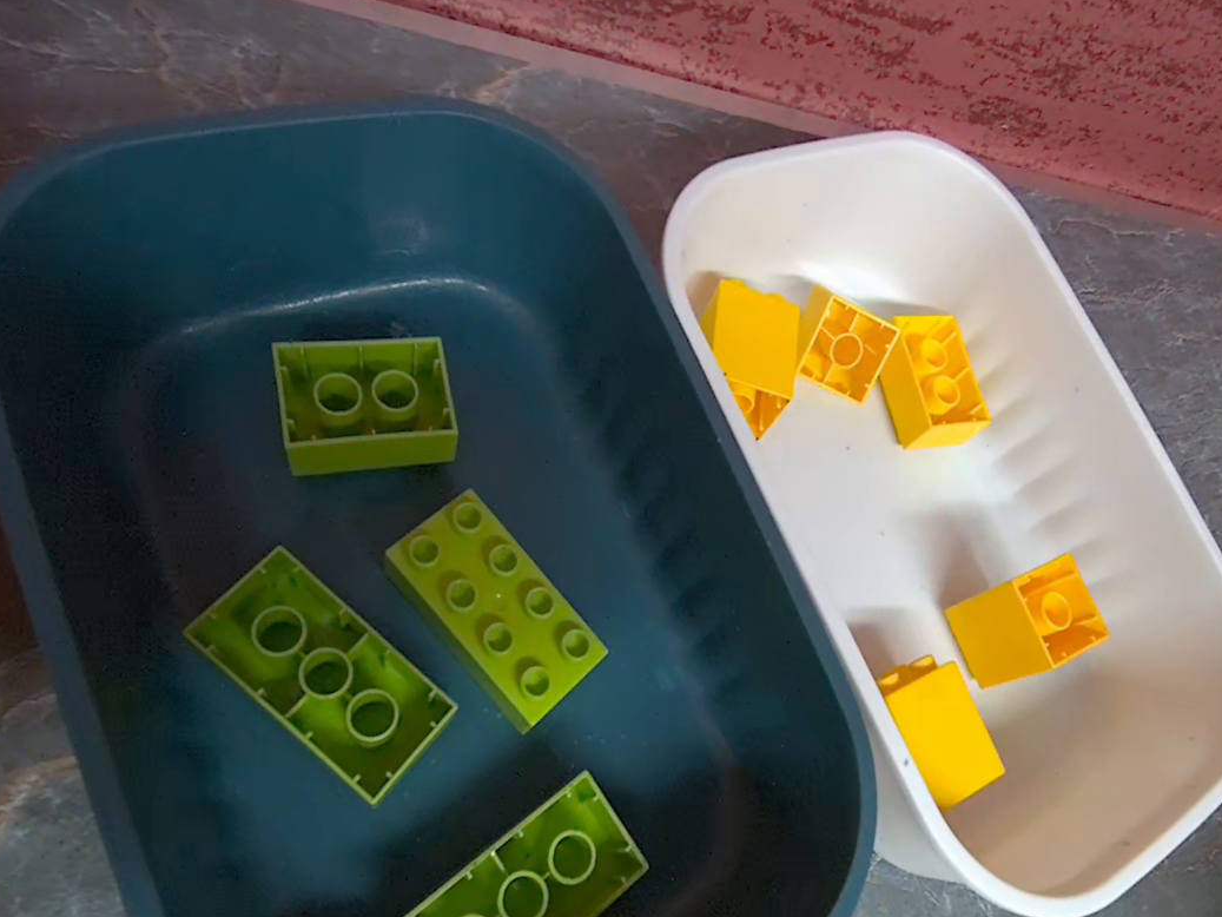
Would you advise leaving a bigger empty area for the long lime green brick seen at (506,915) than for the dark teal plastic tub seen at (191,242) on a desk? Answer: No.
Would you advise leaving a bigger empty area for the dark teal plastic tub seen at (191,242) than for the lime square brick seen at (466,576) on a desk? Answer: Yes.
